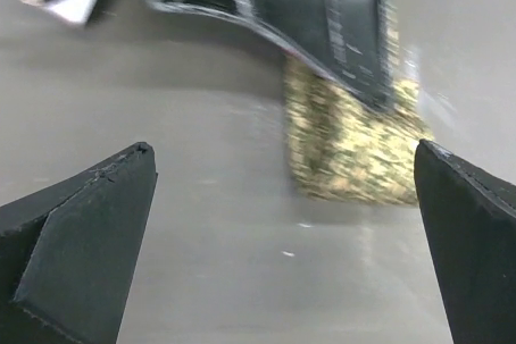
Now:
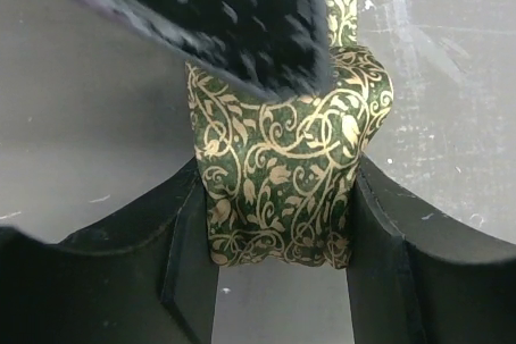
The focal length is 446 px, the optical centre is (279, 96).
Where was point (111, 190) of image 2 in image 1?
[217, 176]
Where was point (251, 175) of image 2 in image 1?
moved
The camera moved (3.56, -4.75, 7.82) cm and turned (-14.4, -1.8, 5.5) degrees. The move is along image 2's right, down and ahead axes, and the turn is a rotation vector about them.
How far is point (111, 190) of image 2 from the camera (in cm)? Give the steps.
Match in image 1: (217, 176)
Lens distortion: small
Corrected for the turn = (217, 176) rotated by (14.4, 1.8, -5.5) degrees = (235, 68)
Shift in x = 235 - 111 = 124 px
Pixels from centre = 235 - 279 = -44 px
Depth = (focal length · move right - pixels from centre · move ahead) / shift = (446 · 3.56 - (-44) · 7.82) / 124 = (1587.76 - (-344.08)) / 124 = 1931.84 / 124 = 15.6 cm
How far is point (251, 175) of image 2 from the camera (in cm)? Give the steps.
Match in image 1: it moved, so can't triangulate
Depth ≈ 10.6 cm
